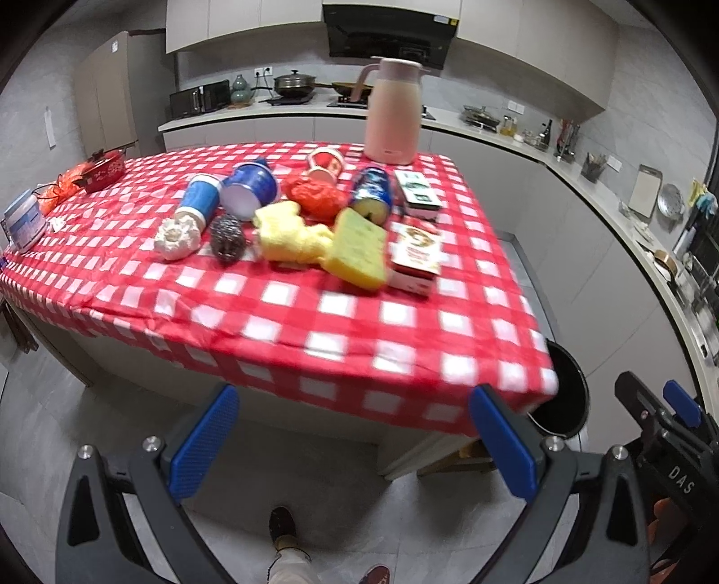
1. What distance is the pink jug near (392, 117) from the camera at?
That's 19.4 inches.
2. What's the distance from my viewpoint to the counter near (342, 333)?
About 10.2 inches.
3. Okay, how far behind the point at (133, 342) does the point at (571, 231) sit?
The gap is 36.9 inches.
